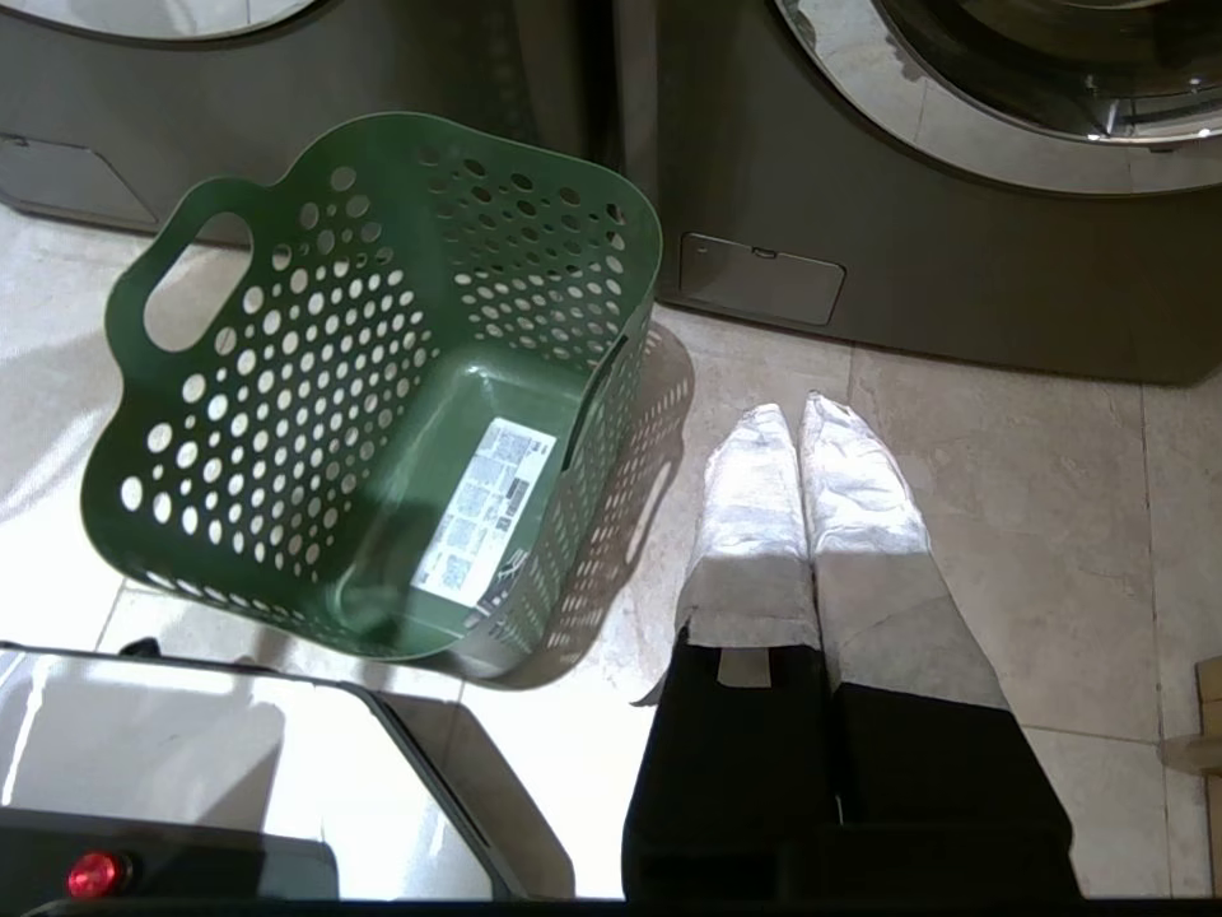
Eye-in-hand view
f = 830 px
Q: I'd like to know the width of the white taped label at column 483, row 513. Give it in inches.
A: I'd estimate 2.8 inches.
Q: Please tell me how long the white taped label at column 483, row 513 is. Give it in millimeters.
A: Looks like 192 millimeters.
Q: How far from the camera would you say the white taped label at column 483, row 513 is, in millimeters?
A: Close to 836 millimeters.
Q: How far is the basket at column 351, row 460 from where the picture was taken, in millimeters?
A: About 776 millimeters.
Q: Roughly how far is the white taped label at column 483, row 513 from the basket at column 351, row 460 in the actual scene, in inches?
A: Estimated: 5.2 inches.
